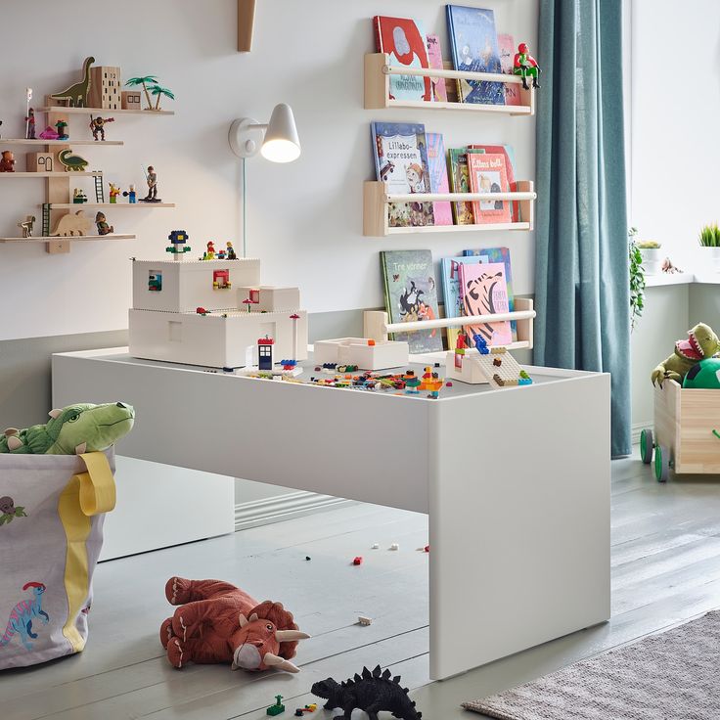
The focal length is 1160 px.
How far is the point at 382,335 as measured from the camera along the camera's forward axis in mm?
3793

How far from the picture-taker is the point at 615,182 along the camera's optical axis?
449 centimetres

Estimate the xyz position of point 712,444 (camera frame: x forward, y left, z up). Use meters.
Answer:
(4.18, -1.28, -0.31)

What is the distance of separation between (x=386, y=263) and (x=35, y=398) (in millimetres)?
1285

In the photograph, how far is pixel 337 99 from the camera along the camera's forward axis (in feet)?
12.1

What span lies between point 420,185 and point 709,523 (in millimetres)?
1445

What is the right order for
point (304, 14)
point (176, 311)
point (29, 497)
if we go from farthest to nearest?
point (304, 14)
point (176, 311)
point (29, 497)

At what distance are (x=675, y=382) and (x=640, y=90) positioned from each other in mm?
1514

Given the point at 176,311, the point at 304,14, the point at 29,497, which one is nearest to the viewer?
the point at 29,497

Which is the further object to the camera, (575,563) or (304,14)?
(304,14)

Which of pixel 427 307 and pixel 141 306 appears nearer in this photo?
pixel 141 306

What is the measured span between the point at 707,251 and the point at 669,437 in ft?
3.84

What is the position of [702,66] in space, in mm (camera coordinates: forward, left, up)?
(5195, -1540, 1320)

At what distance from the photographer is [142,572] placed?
3.17m

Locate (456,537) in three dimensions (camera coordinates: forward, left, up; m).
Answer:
(2.38, -0.20, -0.36)

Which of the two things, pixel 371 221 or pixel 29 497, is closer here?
pixel 29 497

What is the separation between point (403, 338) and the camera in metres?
3.93

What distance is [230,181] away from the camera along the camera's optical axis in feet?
11.3

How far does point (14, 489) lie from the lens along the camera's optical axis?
2457 millimetres

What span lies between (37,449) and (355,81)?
5.73 ft

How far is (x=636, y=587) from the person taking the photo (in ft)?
9.78

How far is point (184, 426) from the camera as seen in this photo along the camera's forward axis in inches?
114

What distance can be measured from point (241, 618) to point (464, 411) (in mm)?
665
